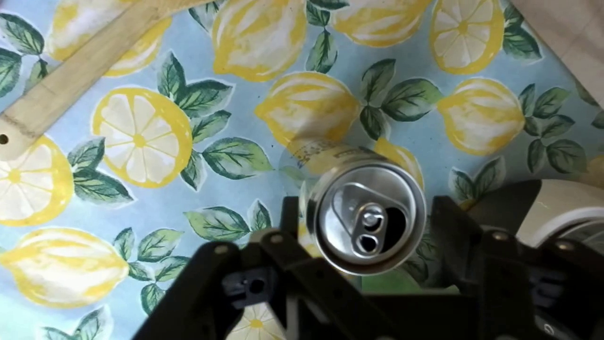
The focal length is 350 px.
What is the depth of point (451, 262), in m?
0.142
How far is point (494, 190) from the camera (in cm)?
34.0
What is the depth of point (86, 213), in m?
0.281
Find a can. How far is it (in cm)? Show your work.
Pixel: (361, 195)
Endpoints: (306, 225), (404, 170)
Span in pixels = √((404 - 306)² + (225 - 170)²) = 112 px
True span ≈ 5.2 cm
Distance from the camera = focal length × true span / span in pixels = 350 × 5.2 / 112 = 16.2 cm
